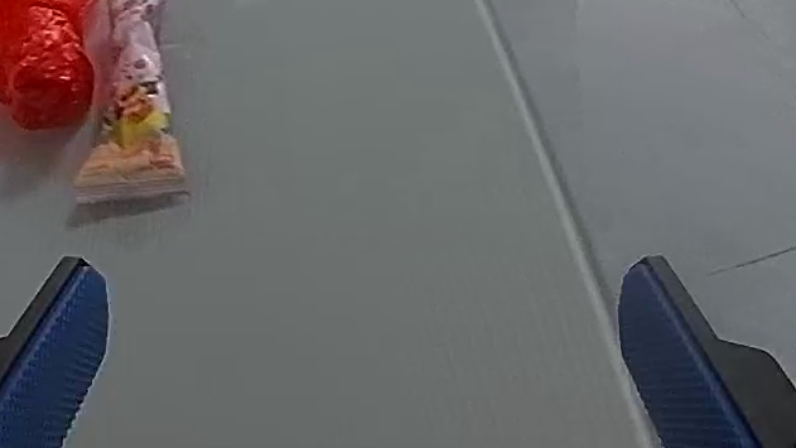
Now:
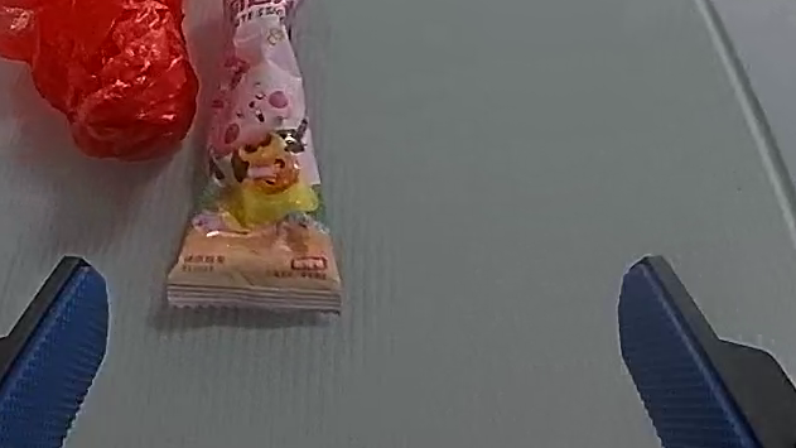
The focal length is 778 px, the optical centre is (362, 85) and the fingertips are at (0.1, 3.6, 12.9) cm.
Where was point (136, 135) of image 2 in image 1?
[49, 98]
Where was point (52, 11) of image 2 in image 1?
out of view
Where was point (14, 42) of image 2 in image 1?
out of view
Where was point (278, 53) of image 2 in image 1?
[142, 39]
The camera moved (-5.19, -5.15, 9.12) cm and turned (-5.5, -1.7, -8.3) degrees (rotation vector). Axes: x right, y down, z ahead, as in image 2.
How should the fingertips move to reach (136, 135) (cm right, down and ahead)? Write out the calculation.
Match in image 1: (49, 98)
Lens distortion: significant, but it mostly cancels in the depth
Without the rotation = (49, 98) rotated by (5.5, 1.7, 8.3) degrees = (81, -20)
Shift in y = -20 - 135 = -155 px
Pixels from centre = -20 - 85 = -105 px
Depth = (focal length × move down - pixels from centre × move ahead) / shift = (778 × (-5.15) - (-105) × 9.12) / (-155) = (-4006.7 - (-957.6)) / (-155) = -3049.1 / (-155) = 19.7 cm
Right of the camera ≈ -5.9 cm
Down from the camera ≈ 1.3 cm
Offset = (right, down, depth) - fingertips = (-5.9, 1.3, 19.7) - (0.1, 3.6, 12.9) = (-6.0, -2.3, 6.8) cm
Between the fingers? no
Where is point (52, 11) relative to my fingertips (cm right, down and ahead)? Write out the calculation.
Match in image 1: out of view, so can't triangulate
Depth ≈ 22.1 cm
Right of the camera ≈ -9.4 cm
Down from the camera ≈ -2.2 cm
Offset = (right, down, depth) - fingertips = (-9.4, -2.2, 22.1) - (0.1, 3.6, 12.9) = (-9.5, -5.8, 9.2) cm
Between the fingers? no
